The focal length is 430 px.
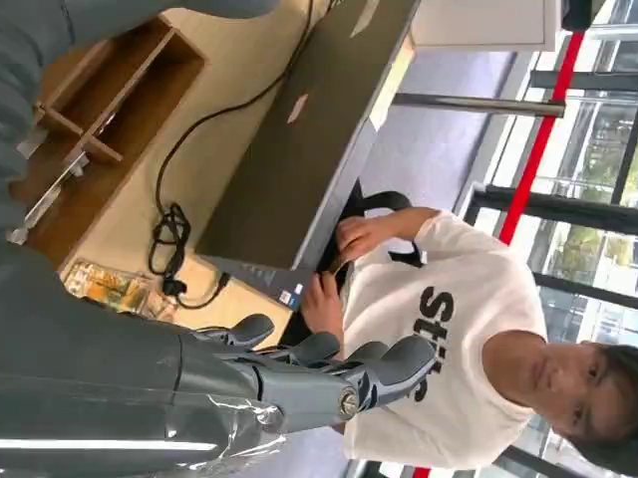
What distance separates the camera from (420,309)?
3.202ft

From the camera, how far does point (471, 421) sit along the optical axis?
859 millimetres

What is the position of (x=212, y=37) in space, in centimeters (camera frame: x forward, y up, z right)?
(45.8, 21.5, -11.3)

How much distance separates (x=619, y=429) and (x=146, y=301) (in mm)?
694

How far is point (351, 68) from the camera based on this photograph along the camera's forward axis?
39.3cm

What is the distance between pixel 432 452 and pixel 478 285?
36.3cm

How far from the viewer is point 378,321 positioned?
1003 millimetres

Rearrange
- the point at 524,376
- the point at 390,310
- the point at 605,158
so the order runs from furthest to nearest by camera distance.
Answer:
1. the point at 605,158
2. the point at 390,310
3. the point at 524,376

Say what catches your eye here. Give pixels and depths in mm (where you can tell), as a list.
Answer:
- seated person [452,330]: 922 mm
- clear packet [108,289]

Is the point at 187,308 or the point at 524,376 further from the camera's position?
the point at 524,376

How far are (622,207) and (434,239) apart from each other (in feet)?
9.145

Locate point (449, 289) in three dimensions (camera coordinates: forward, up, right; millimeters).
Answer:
(966, -113, 291)

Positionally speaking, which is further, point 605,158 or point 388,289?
point 605,158

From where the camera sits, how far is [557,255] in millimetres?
3277

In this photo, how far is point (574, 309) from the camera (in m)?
3.111

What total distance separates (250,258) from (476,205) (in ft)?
11.573

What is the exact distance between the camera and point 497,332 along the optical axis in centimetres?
89.5

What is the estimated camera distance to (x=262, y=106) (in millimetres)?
541
